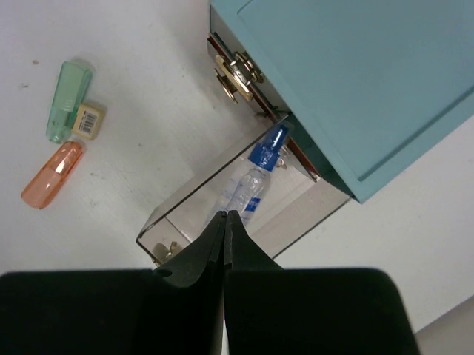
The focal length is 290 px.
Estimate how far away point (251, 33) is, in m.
0.171
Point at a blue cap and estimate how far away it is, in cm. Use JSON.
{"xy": [264, 155], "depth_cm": 23.3}
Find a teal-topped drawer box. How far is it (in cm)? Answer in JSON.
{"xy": [372, 75], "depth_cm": 18.6}
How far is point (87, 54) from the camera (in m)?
0.296
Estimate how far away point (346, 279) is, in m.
0.033
